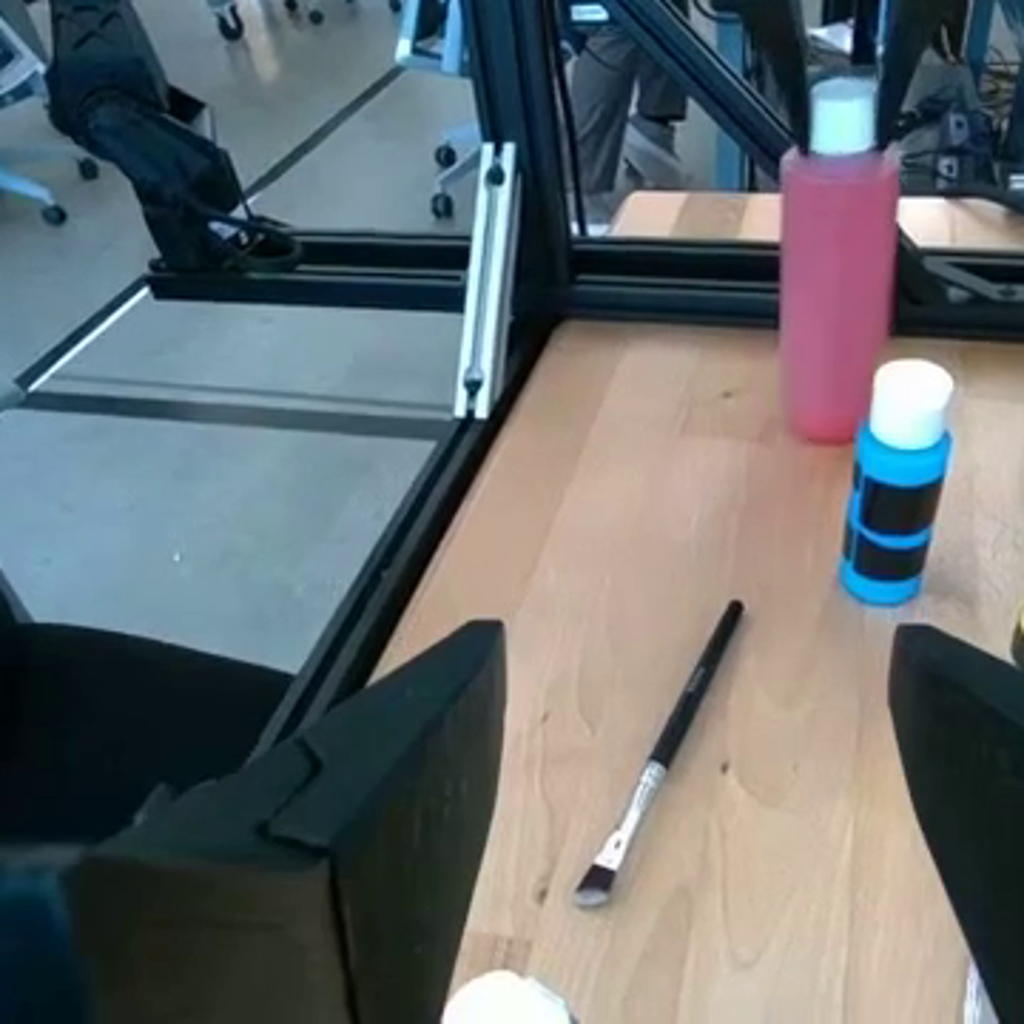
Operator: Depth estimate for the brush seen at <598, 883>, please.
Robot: 29.2 centimetres
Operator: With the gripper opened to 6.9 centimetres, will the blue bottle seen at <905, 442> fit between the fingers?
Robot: yes
